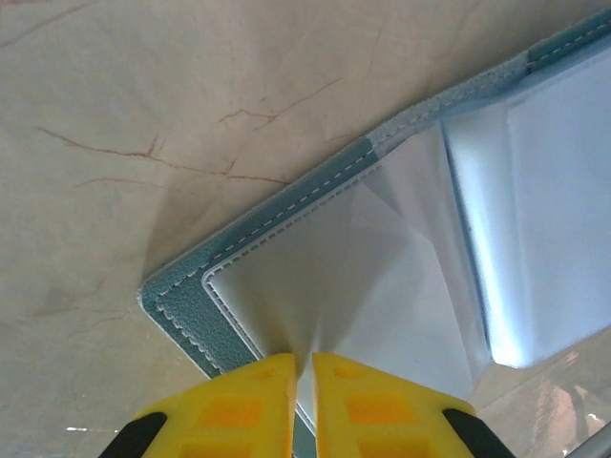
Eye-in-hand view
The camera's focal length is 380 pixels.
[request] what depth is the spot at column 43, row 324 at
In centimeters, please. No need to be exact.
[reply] 7 cm from the camera.
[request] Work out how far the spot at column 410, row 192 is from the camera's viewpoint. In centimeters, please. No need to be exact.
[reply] 9 cm from the camera.
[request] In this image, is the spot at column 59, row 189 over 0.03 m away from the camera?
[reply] yes
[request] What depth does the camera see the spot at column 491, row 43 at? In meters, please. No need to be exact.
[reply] About 0.09 m from the camera.
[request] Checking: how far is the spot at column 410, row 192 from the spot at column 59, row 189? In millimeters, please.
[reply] I get 73 mm.
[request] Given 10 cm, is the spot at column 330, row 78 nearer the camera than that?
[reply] yes
